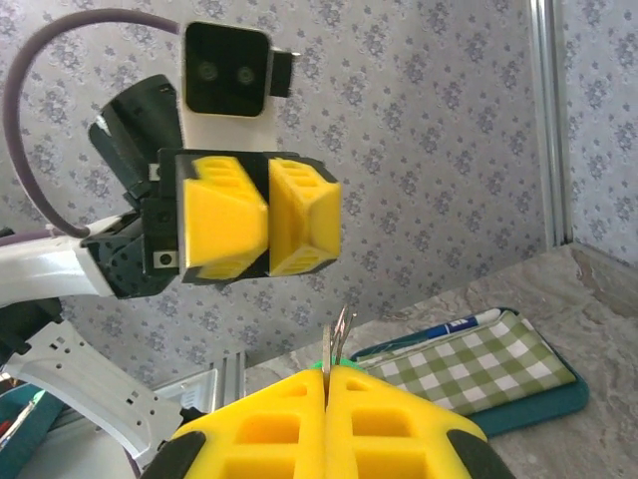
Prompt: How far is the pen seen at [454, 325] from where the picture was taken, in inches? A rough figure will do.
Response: approximately 26 inches

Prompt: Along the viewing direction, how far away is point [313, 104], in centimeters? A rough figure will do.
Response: approximately 67 centimeters

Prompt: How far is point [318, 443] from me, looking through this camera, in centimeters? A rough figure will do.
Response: approximately 6 centimeters

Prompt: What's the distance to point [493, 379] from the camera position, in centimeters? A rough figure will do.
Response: approximately 56 centimeters

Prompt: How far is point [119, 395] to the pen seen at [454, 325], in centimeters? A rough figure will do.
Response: approximately 51 centimeters

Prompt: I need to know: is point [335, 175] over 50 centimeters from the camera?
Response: yes

